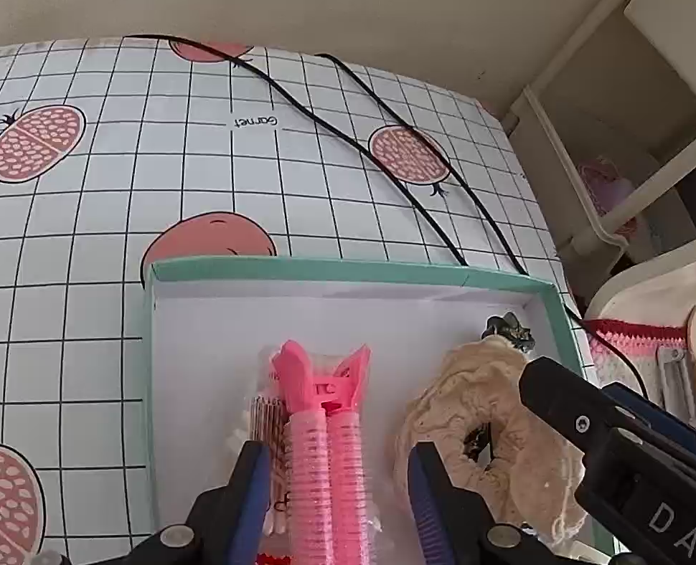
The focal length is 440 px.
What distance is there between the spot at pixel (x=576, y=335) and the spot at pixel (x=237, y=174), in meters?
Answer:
0.228
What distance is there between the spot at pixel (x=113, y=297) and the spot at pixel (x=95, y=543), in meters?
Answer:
0.113
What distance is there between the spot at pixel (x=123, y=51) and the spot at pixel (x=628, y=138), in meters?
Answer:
0.581
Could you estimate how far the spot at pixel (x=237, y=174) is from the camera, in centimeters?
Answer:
24.2
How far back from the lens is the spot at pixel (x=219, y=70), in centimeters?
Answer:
28.1
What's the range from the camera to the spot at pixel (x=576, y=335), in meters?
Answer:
0.252
